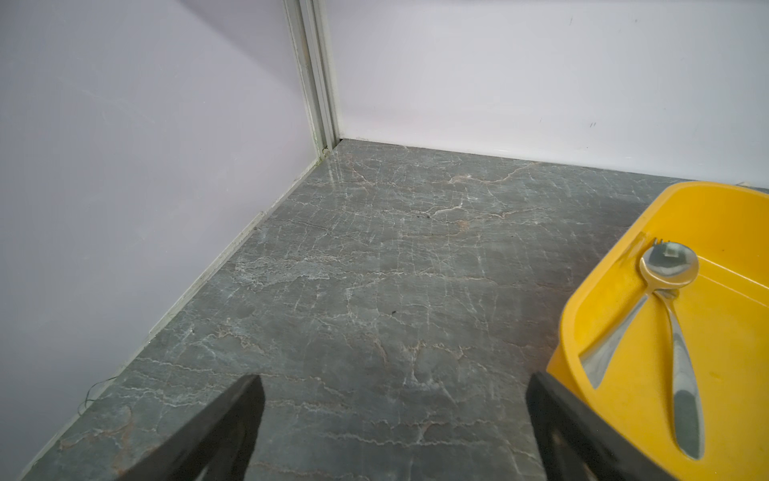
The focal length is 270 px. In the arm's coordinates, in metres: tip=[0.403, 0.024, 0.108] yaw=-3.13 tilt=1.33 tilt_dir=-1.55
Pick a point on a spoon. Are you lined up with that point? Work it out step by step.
Spoon: pixel (669, 264)
Spot straight below the gripper: (392, 465)
Offset right in the image ≈ 0.231 m
Offset up in the image ≈ 0.113 m
Image right, in the arm's axes = (cos(yaw), sin(yaw)) = (cos(-3.13), sin(-3.13)) = (-1.000, -0.012)
Image up, in the arm's axes = (-sin(yaw), cos(yaw)) = (0.012, -1.000)
Move = offset right × image right + offset up × image up = 0.231 × (-1.000, -0.012) + 0.113 × (0.012, -1.000) = (-0.230, -0.116) m
Target = tip + move = (0.403, 0.024) + (-0.230, -0.116) = (0.173, -0.092) m
Distance to move = √((-0.230)² + (-0.116)²) = 0.258 m
Lined up (within 0.02 m)? 0.258 ≥ 0.02, so no
